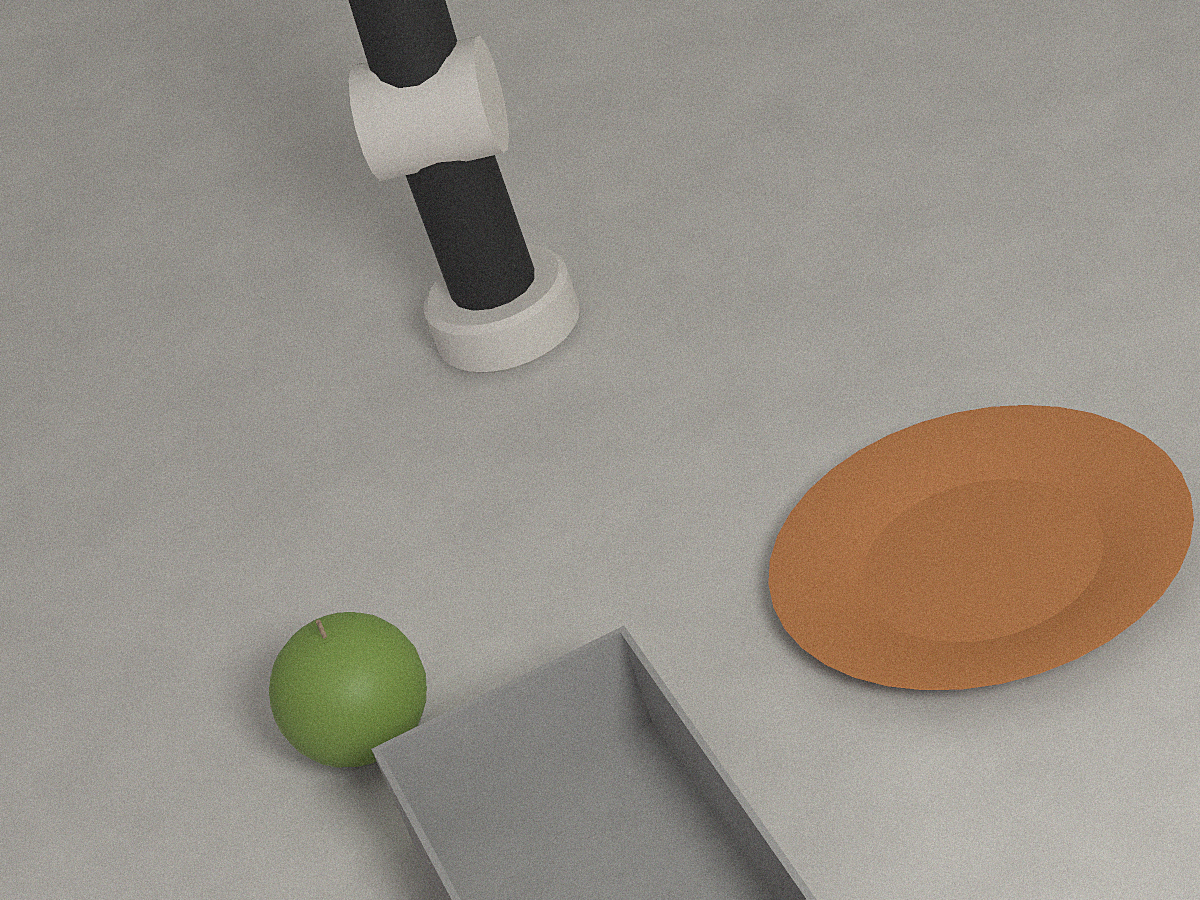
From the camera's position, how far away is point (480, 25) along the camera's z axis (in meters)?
2.005

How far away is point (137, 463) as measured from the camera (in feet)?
5.540

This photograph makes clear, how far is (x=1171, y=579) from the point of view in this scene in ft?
4.404

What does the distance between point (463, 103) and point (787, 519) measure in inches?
11.89

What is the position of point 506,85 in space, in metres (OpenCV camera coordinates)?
(-0.063, -0.247, 1.927)

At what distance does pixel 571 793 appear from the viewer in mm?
1359

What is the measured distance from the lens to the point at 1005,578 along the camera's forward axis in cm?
139.3

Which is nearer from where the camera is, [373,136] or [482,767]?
[482,767]

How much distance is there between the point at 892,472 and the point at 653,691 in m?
0.212

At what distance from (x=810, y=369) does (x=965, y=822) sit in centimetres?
37.0

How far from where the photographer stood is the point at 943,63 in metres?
1.795

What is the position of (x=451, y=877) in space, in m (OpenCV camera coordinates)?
(-0.070, 0.201, 1.336)

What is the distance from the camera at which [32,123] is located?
2.076 metres

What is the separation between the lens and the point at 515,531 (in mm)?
1537

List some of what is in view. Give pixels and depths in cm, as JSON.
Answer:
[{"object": "plate", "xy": [981, 547], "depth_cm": 141.6}]

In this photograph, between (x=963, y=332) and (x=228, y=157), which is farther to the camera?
(x=228, y=157)

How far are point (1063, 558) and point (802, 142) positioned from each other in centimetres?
45.8

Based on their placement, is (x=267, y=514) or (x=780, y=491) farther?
(x=267, y=514)
